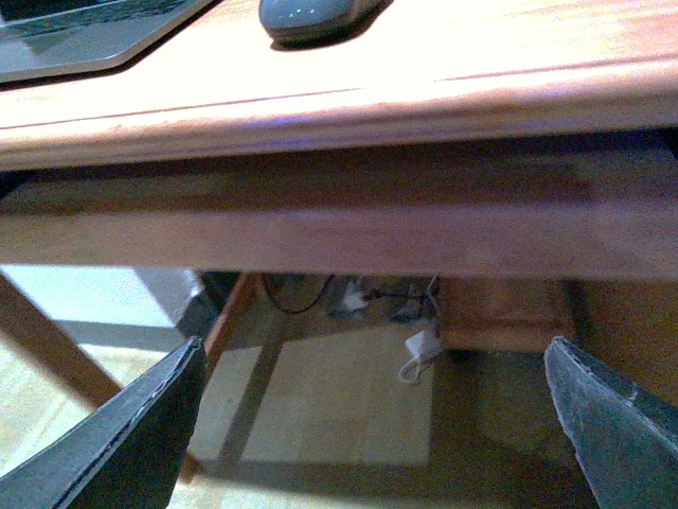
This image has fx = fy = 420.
**Question:** Camera-to-surface at column 382, row 454 range? Reply in plain English.
**Answer:** The distance from the camera to the surface at column 382, row 454 is 0.812 m.

**Question:** Camera-to-surface at column 600, row 56 range? Reply in plain English.
**Answer:** The distance from the camera to the surface at column 600, row 56 is 0.155 m.

**Question:** Camera-to-surface at column 17, row 475 range? Reply in plain English.
**Answer:** The distance from the camera to the surface at column 17, row 475 is 0.060 m.

**Question:** Camera-to-surface at column 34, row 351 range? Reply in plain English.
**Answer:** The distance from the camera to the surface at column 34, row 351 is 0.584 m.

**Question:** Camera-to-surface at column 331, row 311 range? Reply in plain English.
**Answer:** The distance from the camera to the surface at column 331, row 311 is 1.043 m.

**Question:** Camera-to-surface at column 36, row 435 range? Reply in plain English.
**Answer:** The distance from the camera to the surface at column 36, row 435 is 0.970 m.

**Question:** How far do you reckon the surface at column 17, row 475 is from the surface at column 382, row 454? Reply in plain English.
**Answer:** The direct distance between the surface at column 17, row 475 and the surface at column 382, row 454 works out to 0.838 m.

